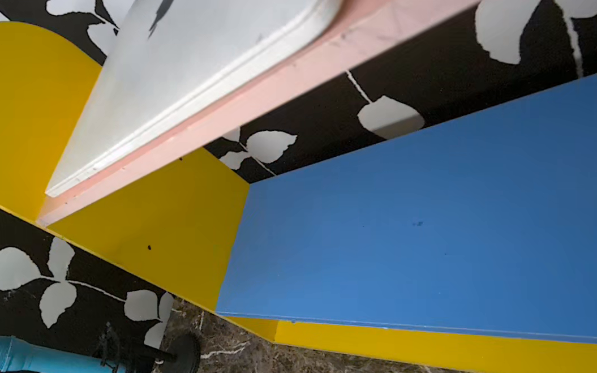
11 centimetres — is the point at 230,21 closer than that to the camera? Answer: no
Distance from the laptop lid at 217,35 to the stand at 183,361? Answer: roughly 67.2 centimetres
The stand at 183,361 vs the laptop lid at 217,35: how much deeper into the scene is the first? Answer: roughly 52.1 centimetres
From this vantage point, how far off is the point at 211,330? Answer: roughly 70.7 centimetres
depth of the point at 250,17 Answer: roughly 14.6 centimetres
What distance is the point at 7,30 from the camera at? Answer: roughly 37.4 centimetres
